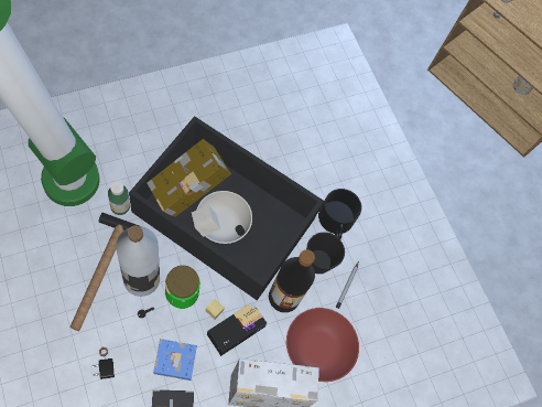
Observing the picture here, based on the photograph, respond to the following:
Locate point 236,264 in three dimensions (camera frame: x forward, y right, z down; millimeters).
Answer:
(1518, -79, 136)

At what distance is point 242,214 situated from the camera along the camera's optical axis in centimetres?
167.8

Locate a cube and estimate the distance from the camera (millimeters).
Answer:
(205, 221), 1575 millimeters

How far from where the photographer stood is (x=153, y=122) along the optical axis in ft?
5.797

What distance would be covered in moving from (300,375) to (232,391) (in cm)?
16.2

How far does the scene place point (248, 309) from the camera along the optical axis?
1.562 meters

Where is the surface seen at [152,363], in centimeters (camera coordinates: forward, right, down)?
(152.4, -26.9, 36.3)

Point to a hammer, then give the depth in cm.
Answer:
(100, 267), 156.8 cm

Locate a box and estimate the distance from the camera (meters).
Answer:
(175, 360), 1.507 meters

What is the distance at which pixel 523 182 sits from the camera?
8.706ft

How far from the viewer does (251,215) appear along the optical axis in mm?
1653

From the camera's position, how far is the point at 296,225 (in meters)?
1.703

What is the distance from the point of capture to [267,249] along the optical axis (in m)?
1.667

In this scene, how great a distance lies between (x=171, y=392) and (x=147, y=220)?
1.354ft

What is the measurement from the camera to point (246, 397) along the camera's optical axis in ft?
4.528
